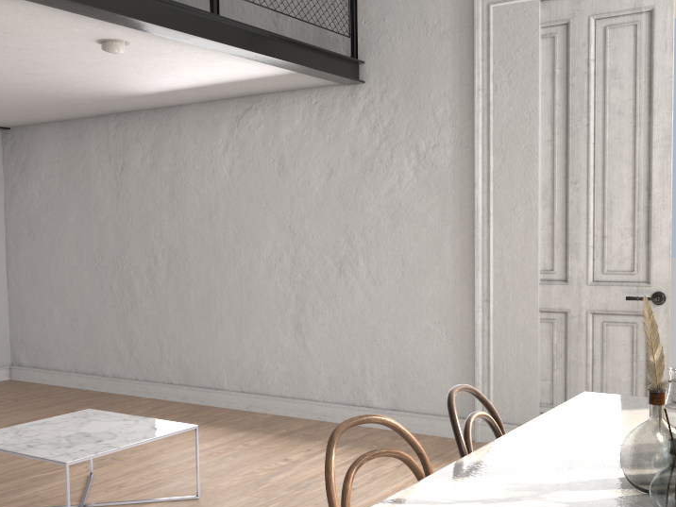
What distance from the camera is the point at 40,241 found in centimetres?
796

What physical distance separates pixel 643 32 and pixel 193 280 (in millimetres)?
3868

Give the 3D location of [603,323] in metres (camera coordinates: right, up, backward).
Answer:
(1.62, -0.43, -5.11)

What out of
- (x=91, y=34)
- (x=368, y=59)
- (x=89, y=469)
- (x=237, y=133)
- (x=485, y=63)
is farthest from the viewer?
(x=237, y=133)

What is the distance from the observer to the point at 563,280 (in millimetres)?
5252

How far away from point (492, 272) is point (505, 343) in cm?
47

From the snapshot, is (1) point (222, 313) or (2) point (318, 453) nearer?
(2) point (318, 453)

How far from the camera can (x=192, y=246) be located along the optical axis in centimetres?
690

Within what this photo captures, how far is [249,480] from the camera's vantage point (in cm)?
470

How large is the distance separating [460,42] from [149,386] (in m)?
3.87

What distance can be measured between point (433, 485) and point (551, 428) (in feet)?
2.35

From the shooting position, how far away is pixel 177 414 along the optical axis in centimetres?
652

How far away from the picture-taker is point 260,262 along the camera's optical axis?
21.4 ft

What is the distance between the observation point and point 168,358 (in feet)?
23.3

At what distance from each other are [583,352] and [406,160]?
1746 mm

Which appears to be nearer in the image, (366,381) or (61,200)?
(366,381)

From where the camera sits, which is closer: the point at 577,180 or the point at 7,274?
the point at 577,180

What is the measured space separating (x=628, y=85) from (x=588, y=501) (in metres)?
3.72

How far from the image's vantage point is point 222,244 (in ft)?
22.1

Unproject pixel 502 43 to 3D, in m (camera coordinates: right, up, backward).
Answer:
(1.05, 1.33, -5.40)

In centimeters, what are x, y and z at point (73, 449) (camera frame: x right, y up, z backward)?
(-124, -92, -388)

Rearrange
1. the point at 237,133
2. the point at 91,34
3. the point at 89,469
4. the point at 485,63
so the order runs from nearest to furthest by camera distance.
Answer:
the point at 91,34
the point at 89,469
the point at 485,63
the point at 237,133

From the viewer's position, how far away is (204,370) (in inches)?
270
